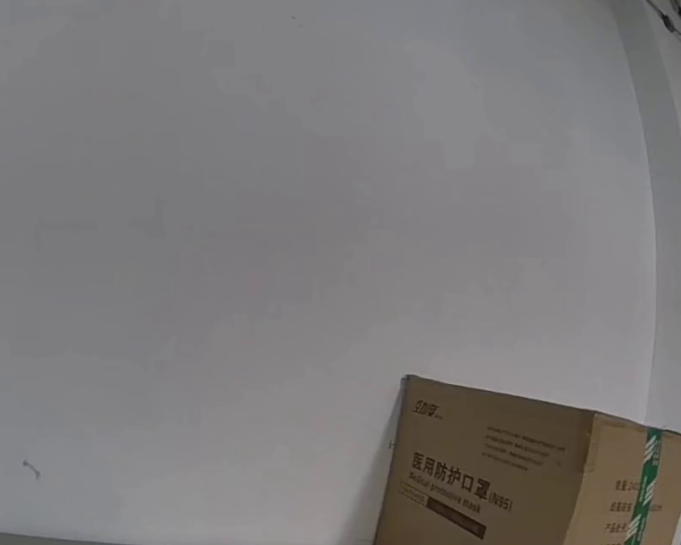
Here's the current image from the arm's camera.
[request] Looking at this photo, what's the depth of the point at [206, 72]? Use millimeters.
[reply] 1180
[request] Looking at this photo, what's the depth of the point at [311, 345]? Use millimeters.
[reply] 1201
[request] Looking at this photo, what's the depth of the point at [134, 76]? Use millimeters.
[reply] 1092
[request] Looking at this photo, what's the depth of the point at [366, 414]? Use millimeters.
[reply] 1255
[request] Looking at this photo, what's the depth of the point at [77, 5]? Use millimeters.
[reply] 1056
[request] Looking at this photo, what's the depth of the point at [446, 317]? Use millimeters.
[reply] 1409
